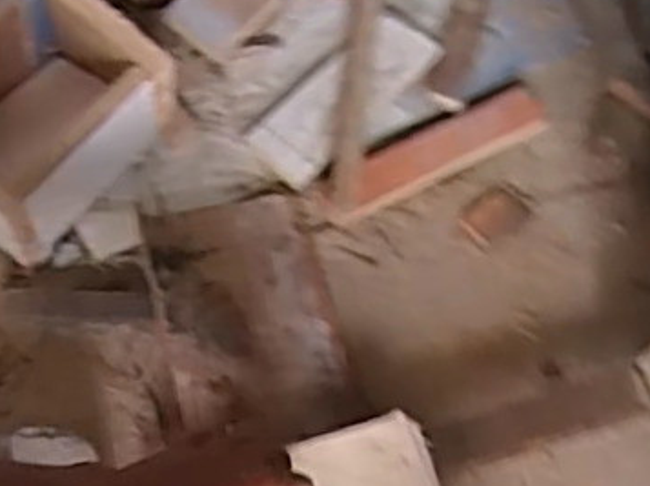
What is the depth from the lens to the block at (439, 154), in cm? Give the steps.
Edge pixels: (333, 216), (545, 117)
Real size parallel to the image plane ≈ 18.1 cm
Size in the image = √((545 - 333)² + (216 - 117)²) = 234 px
Focal length ≈ 1090 px
Distance = focal length × real size / size in the image = 1090 × 18.1 / 234 = 84.3 cm
